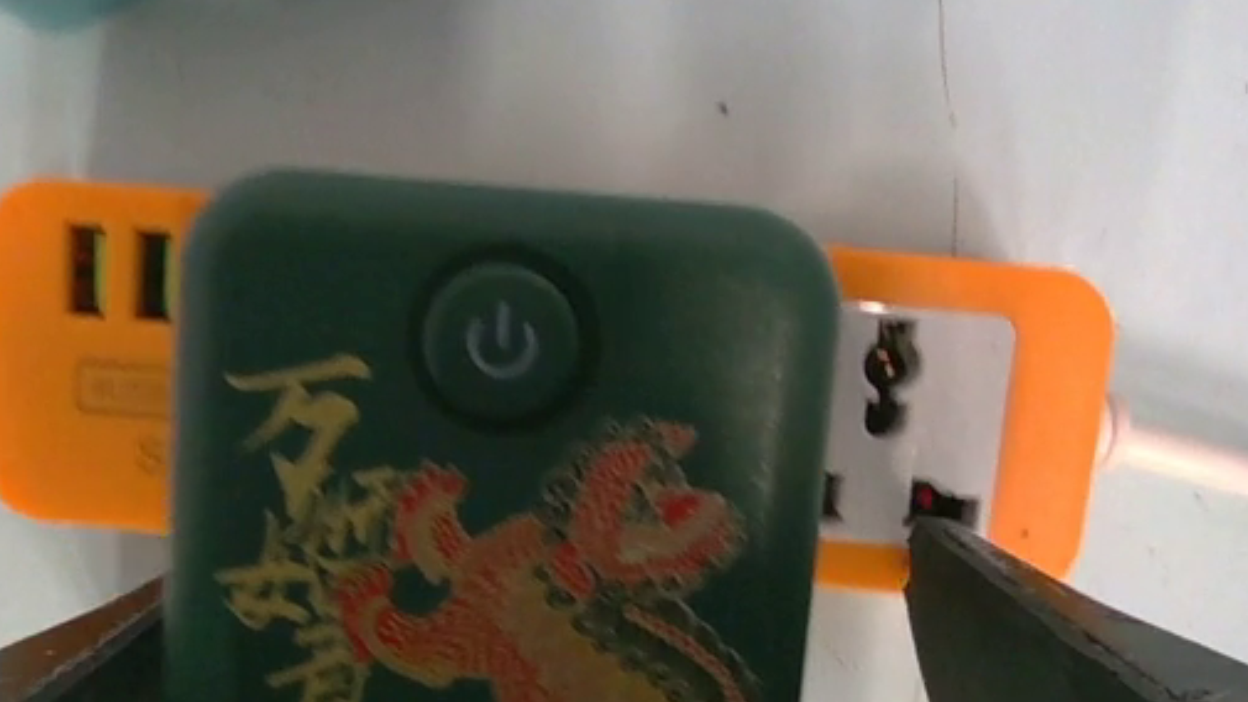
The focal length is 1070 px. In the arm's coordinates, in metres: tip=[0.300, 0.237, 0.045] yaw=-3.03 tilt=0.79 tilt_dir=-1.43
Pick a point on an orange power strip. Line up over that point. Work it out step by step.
Orange power strip: at (82, 241)
Spot straight below the gripper: (600, 546)
Error right in the picture ≈ -0.073 m
Error up in the picture ≈ 0.043 m
Picture right, in the arm's axes = (cos(yaw), sin(yaw)) = (cos(-3.03), sin(-3.03)) = (-0.994, -0.111)
Picture up, in the arm's axes = (-sin(yaw), cos(yaw)) = (0.111, -0.994)
Move = error right × picture right + error up × picture up = -0.073 × (-0.994, -0.111) + 0.043 × (0.111, -0.994) = (0.077, -0.035) m
New position = tip + move = (0.300, 0.237) + (0.077, -0.035) = (0.377, 0.202) m
Length of the move = √(0.077² + (-0.035)²) = 0.085 m
Lined up to begin with (within 0.02 m)? 0.085 ≥ 0.02, so no
